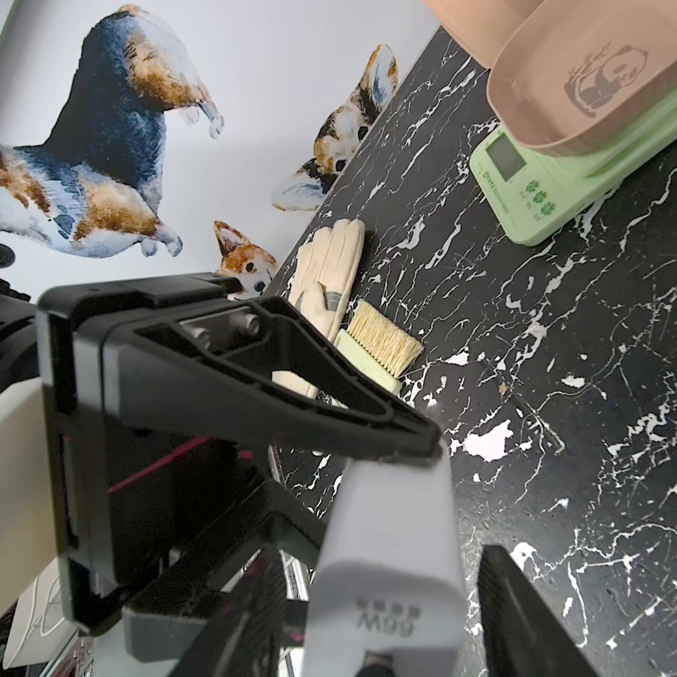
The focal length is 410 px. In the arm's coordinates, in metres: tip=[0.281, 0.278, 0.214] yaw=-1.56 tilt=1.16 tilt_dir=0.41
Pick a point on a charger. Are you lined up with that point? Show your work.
Charger: at (385, 533)
Going straight down, the gripper lands at: (636, 589)
Offset right in the image: about 0.015 m, after correcting for the viewing angle (in raw pixels, the point is left of the landing spot)
Offset up in the image: about 0.004 m
Image right, in the arm's axes = (cos(yaw), sin(yaw)) = (cos(-1.56), sin(-1.56)) = (0.011, -1.000)
Image up, in the arm's axes = (-sin(yaw), cos(yaw)) = (1.000, 0.011)
Move = offset right * image right + offset up * image up = 0.015 * (0.011, -1.000) + 0.004 * (1.000, 0.011) = (0.004, -0.015) m
Goal = tip + move = (0.281, 0.278) + (0.004, -0.015) = (0.285, 0.263) m
Distance to move = sqrt(0.004^2 + (-0.015)^2) = 0.016 m
Lined up (within 0.02 m)? 0.016 < 0.02, so yes
